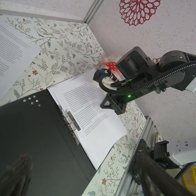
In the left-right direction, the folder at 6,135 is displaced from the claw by 19 cm to the left.
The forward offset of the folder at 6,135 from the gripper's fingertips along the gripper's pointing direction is 14 cm.
